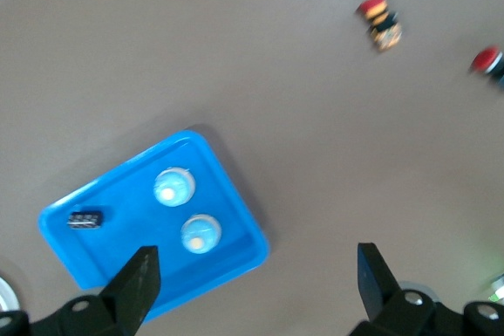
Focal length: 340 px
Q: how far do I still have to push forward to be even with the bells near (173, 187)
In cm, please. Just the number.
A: 37.2
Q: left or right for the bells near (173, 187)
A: left
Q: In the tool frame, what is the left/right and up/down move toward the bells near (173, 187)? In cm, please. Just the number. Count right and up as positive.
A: [-15.9, -7.9]
